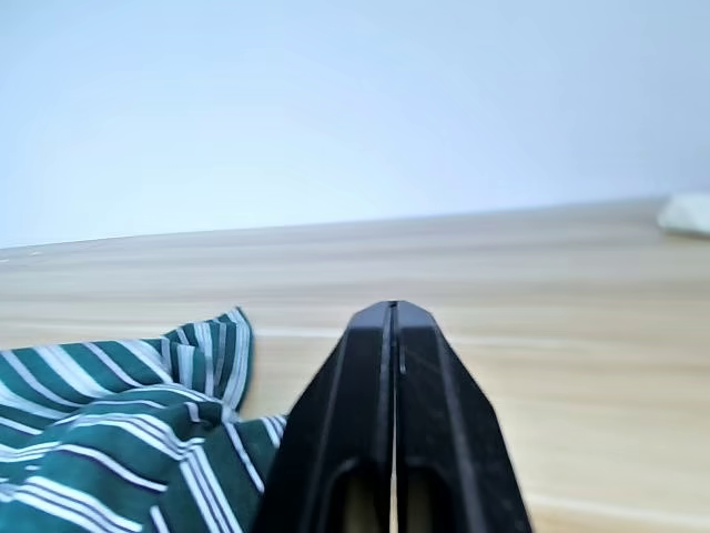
Query: What margin of depth does the surface at (341, 181) have over the surface at (366, 342), in centimetres?
Result: 52.8 cm
Query: Which is further into the scene, the surface at (275, 483) or the surface at (276, 328)?
Result: the surface at (276, 328)
Query: how far between the surface at (366, 342) and the surface at (381, 338)
(Unit: centimetres)
Result: 0.3 cm
Query: Tell me if the surface at (381, 338) is beyond 5.6 cm from the camera. Return a boolean.
Result: true
Query: How far is it from the surface at (200, 372) over to the surface at (275, 483), in centimetres?
Result: 22.8 cm
Query: is the surface at (31, 470) more distant from the lens than the surface at (200, 372)
Return a boolean.
Result: false
